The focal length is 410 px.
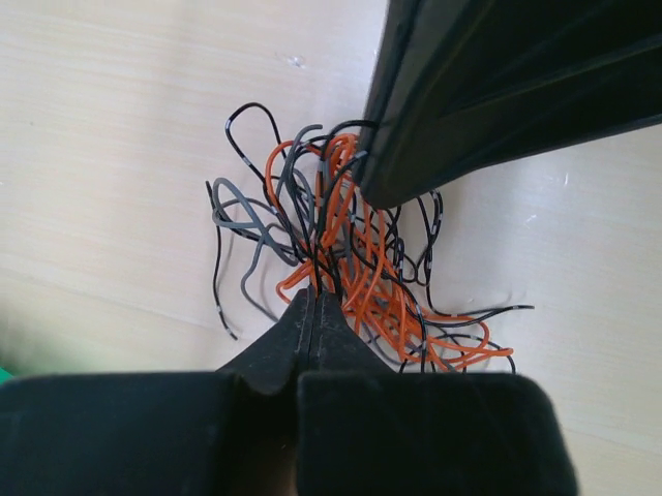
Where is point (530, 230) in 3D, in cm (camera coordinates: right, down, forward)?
(9.0, -1.1, 18.5)

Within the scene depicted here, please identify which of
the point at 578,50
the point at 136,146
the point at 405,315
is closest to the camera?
the point at 578,50

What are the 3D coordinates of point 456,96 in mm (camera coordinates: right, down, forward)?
(25, -32, 83)

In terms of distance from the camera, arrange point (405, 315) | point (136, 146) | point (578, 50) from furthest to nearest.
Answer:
point (136, 146)
point (405, 315)
point (578, 50)

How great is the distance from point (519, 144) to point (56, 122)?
0.226 meters

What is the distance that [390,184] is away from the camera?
0.105m

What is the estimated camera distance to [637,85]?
8.2 cm

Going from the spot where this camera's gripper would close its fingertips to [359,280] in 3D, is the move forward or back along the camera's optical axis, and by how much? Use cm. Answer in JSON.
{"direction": "forward", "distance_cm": 3.2}

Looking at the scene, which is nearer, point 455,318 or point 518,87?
point 518,87

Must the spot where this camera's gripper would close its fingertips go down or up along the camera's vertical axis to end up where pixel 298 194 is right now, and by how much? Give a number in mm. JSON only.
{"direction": "up", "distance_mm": 42}

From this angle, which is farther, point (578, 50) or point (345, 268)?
point (345, 268)

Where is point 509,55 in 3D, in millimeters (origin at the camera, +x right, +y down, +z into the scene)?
(33, -38, 76)

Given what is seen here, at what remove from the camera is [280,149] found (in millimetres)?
174

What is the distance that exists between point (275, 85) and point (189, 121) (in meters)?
0.047

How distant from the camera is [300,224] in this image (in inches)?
6.77

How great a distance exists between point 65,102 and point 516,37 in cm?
22.4

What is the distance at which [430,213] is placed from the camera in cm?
19.0

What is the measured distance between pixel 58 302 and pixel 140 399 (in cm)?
22.1

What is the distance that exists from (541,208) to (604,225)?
0.094ft

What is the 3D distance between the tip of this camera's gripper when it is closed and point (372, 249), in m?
0.044

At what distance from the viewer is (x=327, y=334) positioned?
3.92 inches

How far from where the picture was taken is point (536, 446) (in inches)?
1.19

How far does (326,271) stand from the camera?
0.169 metres

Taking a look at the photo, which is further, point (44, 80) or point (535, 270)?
point (44, 80)

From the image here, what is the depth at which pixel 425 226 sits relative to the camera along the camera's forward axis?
0.623ft

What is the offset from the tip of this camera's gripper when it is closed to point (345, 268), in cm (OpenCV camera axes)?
(1.1, -1.0, 3.2)

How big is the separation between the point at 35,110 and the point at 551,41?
24.3cm
